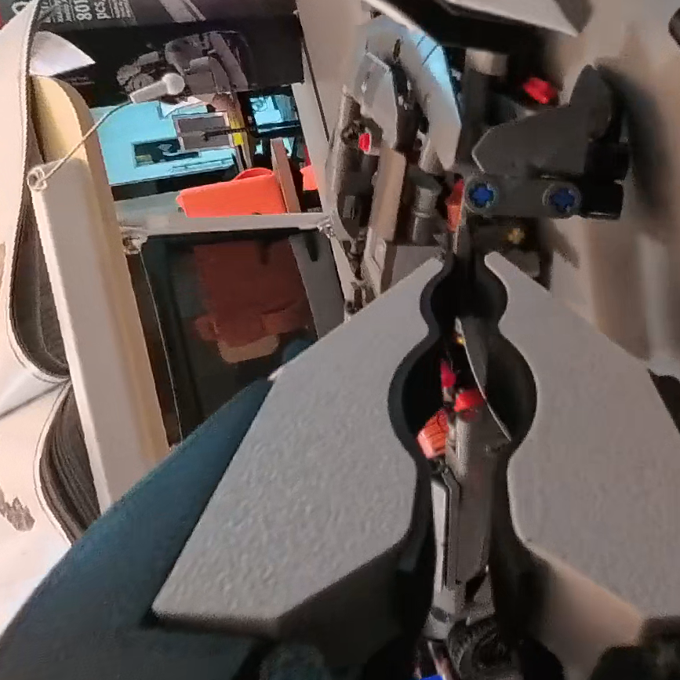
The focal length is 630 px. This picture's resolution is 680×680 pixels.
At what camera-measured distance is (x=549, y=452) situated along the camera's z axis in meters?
0.078

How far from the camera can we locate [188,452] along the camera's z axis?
0.291 ft

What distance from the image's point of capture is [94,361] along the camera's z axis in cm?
36.1

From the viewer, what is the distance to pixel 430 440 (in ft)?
0.671

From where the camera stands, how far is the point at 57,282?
0.362 metres

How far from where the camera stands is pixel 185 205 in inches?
72.02

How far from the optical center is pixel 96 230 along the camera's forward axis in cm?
37.5

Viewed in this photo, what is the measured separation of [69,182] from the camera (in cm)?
37.3

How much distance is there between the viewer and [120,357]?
0.369 metres
